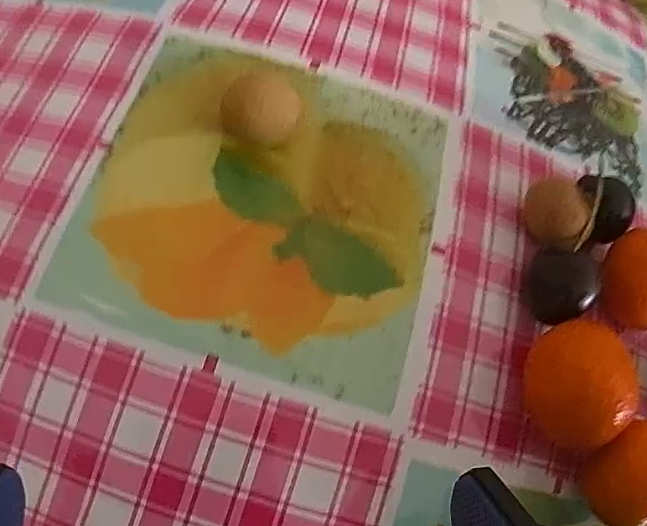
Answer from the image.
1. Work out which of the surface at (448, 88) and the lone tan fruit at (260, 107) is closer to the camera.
The lone tan fruit at (260, 107) sits closer.
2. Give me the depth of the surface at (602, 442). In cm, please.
About 13.3 cm from the camera.
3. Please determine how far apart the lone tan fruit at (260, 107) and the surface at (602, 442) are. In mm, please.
Straight line: 147 mm.
